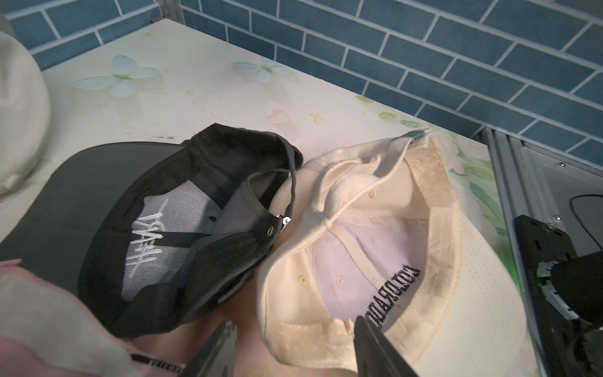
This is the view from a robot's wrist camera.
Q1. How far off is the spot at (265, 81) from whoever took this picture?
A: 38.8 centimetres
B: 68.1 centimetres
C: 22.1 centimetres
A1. A: 38.8 centimetres

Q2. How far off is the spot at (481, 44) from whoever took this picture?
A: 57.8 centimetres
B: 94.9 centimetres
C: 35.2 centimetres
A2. C: 35.2 centimetres

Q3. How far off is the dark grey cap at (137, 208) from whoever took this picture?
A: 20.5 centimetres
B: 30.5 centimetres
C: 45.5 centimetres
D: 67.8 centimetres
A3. A: 20.5 centimetres

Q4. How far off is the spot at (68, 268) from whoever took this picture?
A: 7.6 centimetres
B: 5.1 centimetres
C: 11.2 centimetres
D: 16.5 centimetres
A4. D: 16.5 centimetres

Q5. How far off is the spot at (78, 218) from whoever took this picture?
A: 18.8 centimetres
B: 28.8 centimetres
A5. A: 18.8 centimetres

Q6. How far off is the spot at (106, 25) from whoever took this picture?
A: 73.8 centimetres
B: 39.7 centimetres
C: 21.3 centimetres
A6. B: 39.7 centimetres

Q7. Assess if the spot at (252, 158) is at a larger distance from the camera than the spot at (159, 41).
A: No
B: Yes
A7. A: No

